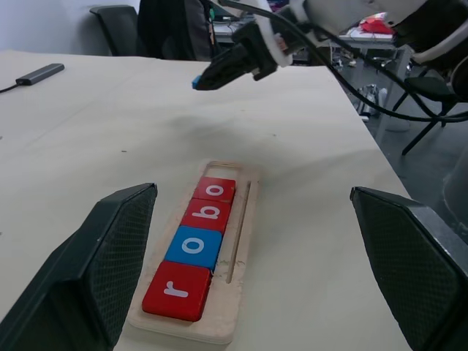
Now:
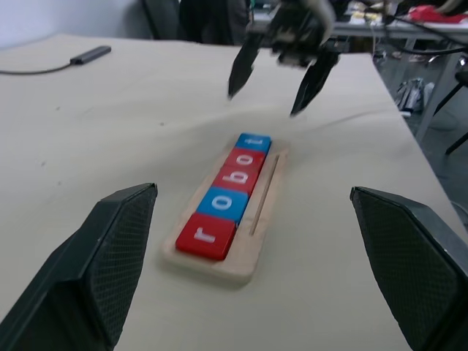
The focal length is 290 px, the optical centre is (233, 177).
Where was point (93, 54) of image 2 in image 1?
[43, 73]
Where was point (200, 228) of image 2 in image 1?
[170, 282]
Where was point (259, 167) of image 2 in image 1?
[230, 198]
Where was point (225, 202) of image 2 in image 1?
[197, 245]
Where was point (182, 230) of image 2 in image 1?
[149, 286]
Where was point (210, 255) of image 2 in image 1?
[184, 315]
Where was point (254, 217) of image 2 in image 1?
[229, 260]
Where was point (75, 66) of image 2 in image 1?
[23, 87]
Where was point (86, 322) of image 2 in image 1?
on the gripper
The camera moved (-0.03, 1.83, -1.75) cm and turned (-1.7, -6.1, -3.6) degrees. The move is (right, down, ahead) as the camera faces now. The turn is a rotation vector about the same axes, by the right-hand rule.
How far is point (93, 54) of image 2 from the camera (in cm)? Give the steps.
In image 1: (43, 73)
Lens distortion: small
Corrected for the turn = (43, 73) rotated by (1.7, 6.1, 3.6) degrees = (89, 59)
Shift in y = 59 − 54 = 5 px, too small to triangulate
Estimated depth ≈ 57.4 cm
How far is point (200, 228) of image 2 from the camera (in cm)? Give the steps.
In image 1: (170, 282)
Lens distortion: small
Corrected for the turn = (170, 282) rotated by (1.7, 6.1, 3.6) degrees = (196, 267)
Shift in y = 267 − 228 = 39 px
Pixels from centre = 267 − 177 = 90 px
Depth = (focal length × move down − pixels from centre × move ahead) / shift = (290 × 1.83 − 90 × (-1.75)) / 39 = (530.7 − (-157.5)) / 39 = 688.2 / 39 = 17.6 cm
